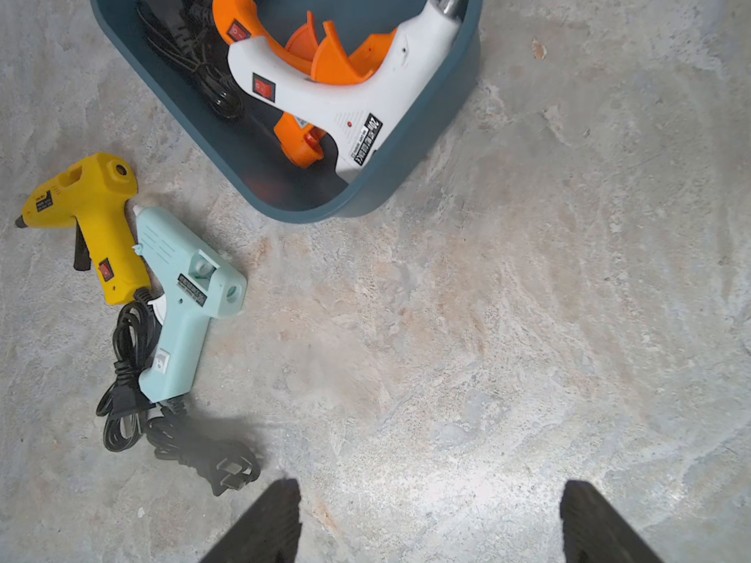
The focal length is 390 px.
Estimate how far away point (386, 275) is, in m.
0.265
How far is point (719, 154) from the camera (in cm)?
20.5
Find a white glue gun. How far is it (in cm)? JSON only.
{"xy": [358, 113], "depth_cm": 21.5}
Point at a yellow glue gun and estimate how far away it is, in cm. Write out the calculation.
Location: (79, 200)
Edge pixels: (73, 260), (137, 185)
Size in pixels = sqrt((137 - 73)^2 + (260 - 185)^2) = 99 px
Real size: about 8.3 cm
Distance from the camera = focal length * real size / size in pixels = 390 * 8.3 / 99 = 32.7 cm
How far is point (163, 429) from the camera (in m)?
0.303
